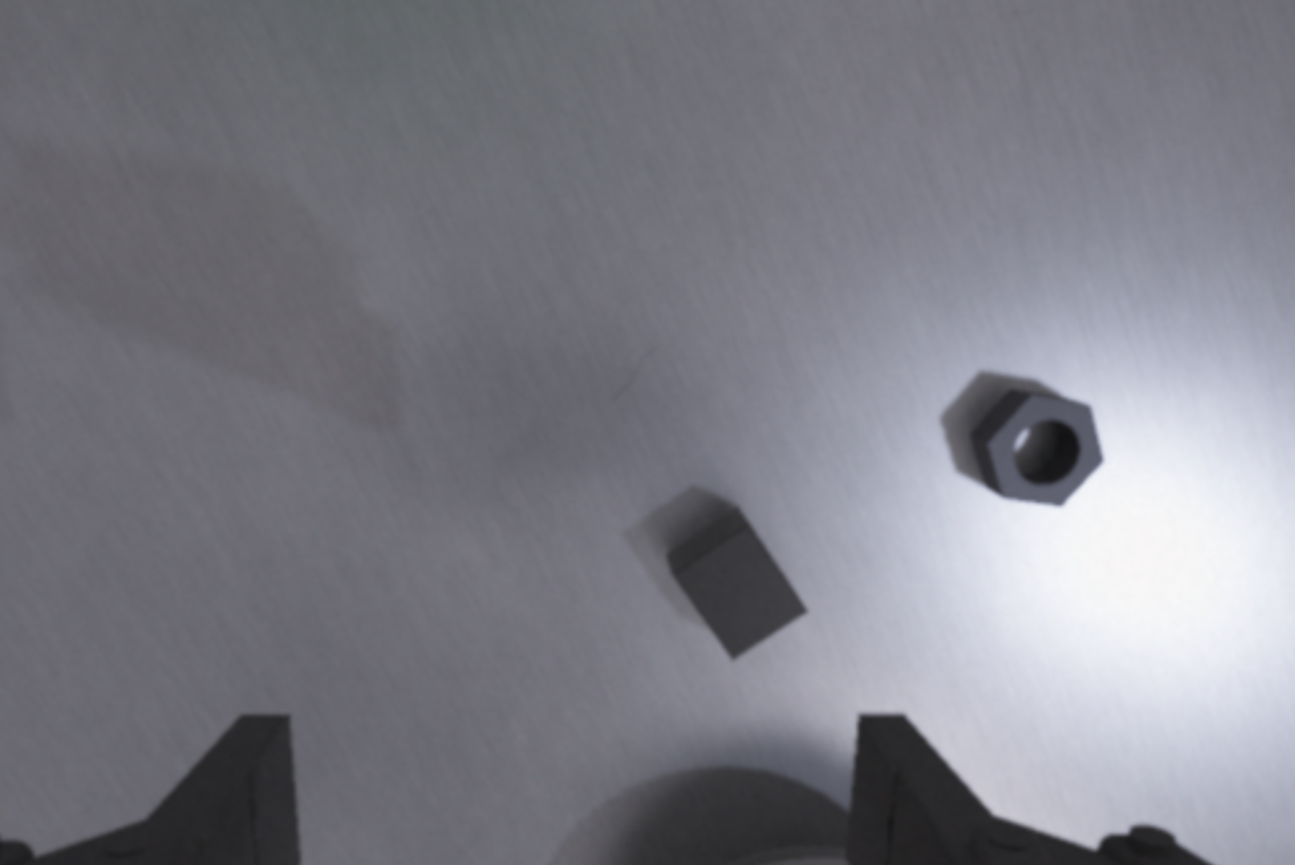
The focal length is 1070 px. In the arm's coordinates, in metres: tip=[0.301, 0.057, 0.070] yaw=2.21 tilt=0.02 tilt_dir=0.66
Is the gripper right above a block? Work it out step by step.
Block: at (736, 583)
Going straight down, the gripper lands at: (577, 543)
Error right in the picture ~ 0.039 m
Error up in the picture ~ -0.004 m
Picture right, in the arm's axes = (cos(yaw), sin(yaw)) = (cos(2.21), sin(2.21)) = (-0.597, 0.803)
Picture up, in the arm's axes = (-sin(yaw), cos(yaw)) = (-0.803, -0.597)
Move = error right * picture right + error up * picture up = 0.039 * (-0.597, 0.803) + (-0.004) * (-0.803, -0.597) = (-0.020, 0.034) m
New position = tip + move = (0.301, 0.057) + (-0.020, 0.034) = (0.281, 0.091) m
Distance to move = sqrt((-0.020)**2 + 0.034**2) = 0.039 m
Lined up (within 0.02 m)? 0.039 >= 0.02, so no
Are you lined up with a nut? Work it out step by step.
Nut: at (1066, 453)
Going straight down, the gripper lands at: (577, 543)
Error right in the picture ~ 0.121 m
Error up in the picture ~ 0.026 m
Picture right, in the arm's axes = (cos(yaw), sin(yaw)) = (cos(2.21), sin(2.21)) = (-0.597, 0.803)
Picture up, in the arm's axes = (-sin(yaw), cos(yaw)) = (-0.803, -0.597)
Move = error right * picture right + error up * picture up = 0.121 * (-0.597, 0.803) + 0.026 * (-0.803, -0.597) = (-0.093, 0.082) m
New position = tip + move = (0.301, 0.057) + (-0.093, 0.082) = (0.208, 0.139) m
Distance to move = sqrt((-0.093)**2 + 0.082**2) = 0.124 m
Lined up (within 0.02 m)? 0.124 >= 0.02, so no
